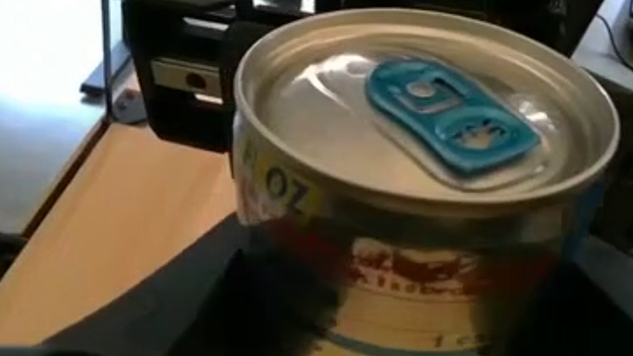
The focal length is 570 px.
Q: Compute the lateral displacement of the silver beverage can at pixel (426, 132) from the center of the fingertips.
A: 0.005 m to the right
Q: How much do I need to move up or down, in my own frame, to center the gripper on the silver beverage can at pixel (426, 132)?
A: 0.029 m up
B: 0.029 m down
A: A: 0.029 m up
